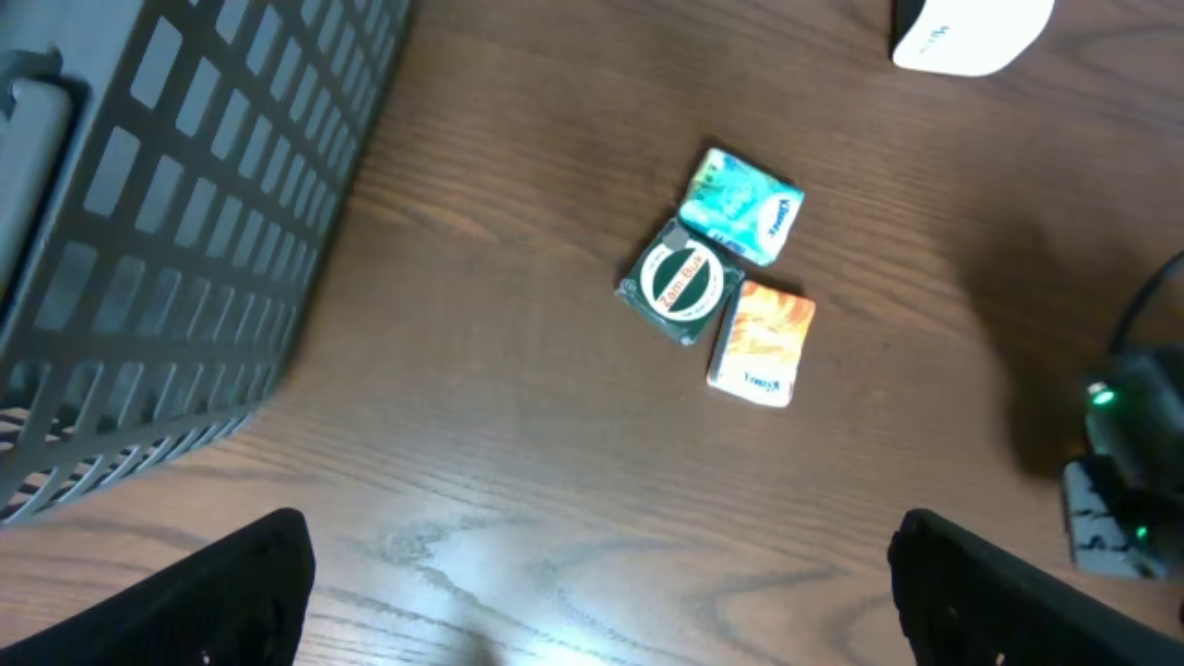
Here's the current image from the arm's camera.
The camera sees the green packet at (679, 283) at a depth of 40.1 cm.
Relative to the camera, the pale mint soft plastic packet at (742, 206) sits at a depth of 40.1 cm.
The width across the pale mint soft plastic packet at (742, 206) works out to 7.2 cm.
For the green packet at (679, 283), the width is 6.3 cm.
